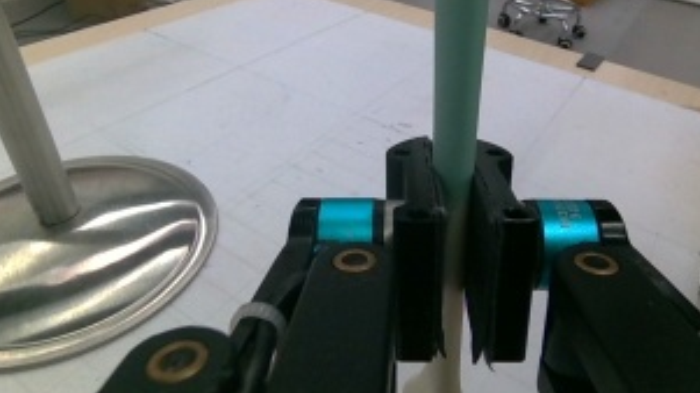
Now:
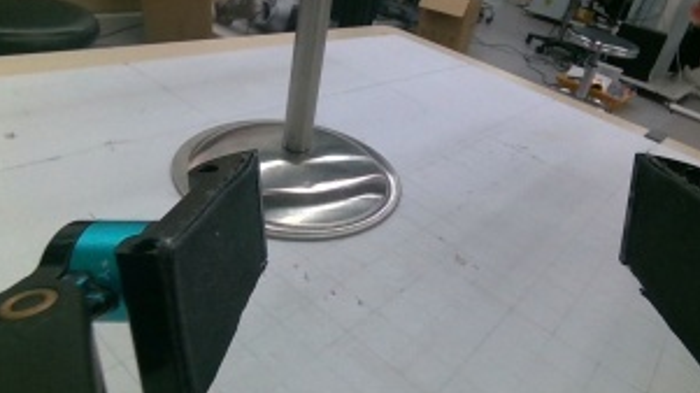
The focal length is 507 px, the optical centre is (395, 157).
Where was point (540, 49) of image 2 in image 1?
out of view
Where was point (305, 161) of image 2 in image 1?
[70, 233]
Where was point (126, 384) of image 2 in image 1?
out of view
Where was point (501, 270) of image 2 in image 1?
hidden
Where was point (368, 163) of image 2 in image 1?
[167, 211]
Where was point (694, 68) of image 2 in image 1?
out of view
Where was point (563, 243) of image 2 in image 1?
hidden
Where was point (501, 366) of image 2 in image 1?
out of view
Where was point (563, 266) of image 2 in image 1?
hidden
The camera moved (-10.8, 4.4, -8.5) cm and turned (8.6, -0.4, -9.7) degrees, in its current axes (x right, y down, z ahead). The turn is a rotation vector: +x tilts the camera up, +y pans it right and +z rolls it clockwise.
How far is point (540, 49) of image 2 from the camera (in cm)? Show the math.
In image 1: out of view, so can't triangulate
Depth by eye ≈ 365.4 cm
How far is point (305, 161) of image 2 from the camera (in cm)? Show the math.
In image 1: (70, 233)
Lens distortion: small
With the camera's turn undone = (70, 233) rotated by (-8.6, 0.4, 9.7) degrees = (52, 254)
Disparity in x = 52 − 305 = -253 px
Pixels from centre = 52 − 395 = -343 px
Depth = (focal length × move right − pixels from centre × move ahead) / disparity = (507 × (-10.8) − (-343) × (-8.5)) / (-253) = (-5475.6 − 2915.5) / (-253) = -8391.1 / (-253) = 33.2 cm
